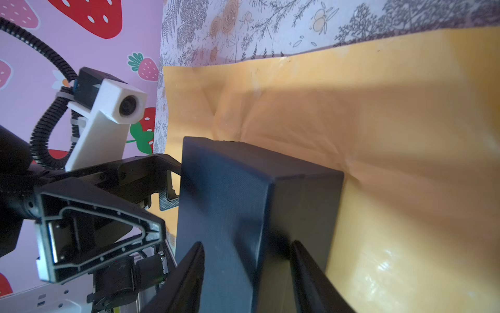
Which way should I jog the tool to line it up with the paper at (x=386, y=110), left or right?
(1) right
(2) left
(1)
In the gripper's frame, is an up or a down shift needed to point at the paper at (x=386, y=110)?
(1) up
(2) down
(1)
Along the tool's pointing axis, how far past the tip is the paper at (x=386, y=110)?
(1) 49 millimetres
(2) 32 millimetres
(1)
